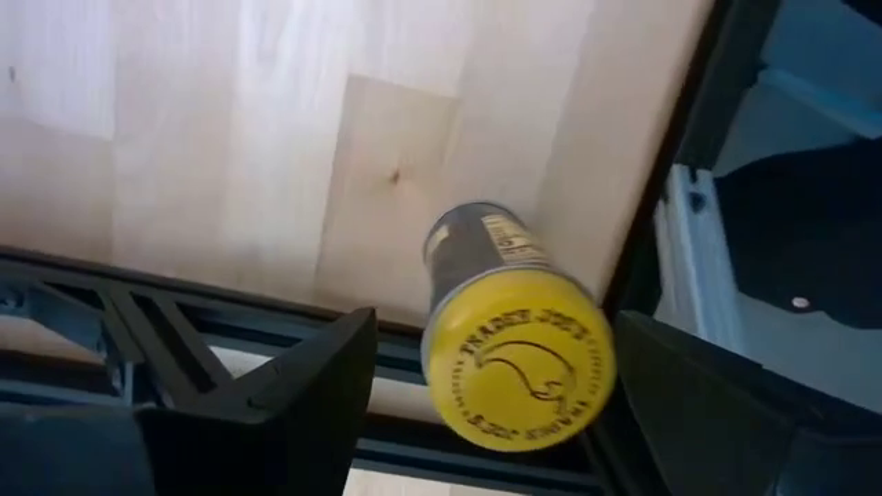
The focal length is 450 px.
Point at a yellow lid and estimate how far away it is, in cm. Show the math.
Pixel: (521, 363)
Opposite edges: (507, 270), (532, 448)
Span in the image = sqrt((532 - 507)^2 + (448 - 270)^2) = 180 px
Physical span: about 4.7 cm
Depth = focal length * physical span / span in the image = 450 * 4.7 / 180 = 11.8 cm
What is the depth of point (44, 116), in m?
0.188
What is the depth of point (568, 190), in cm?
20.8
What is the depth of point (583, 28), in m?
0.186
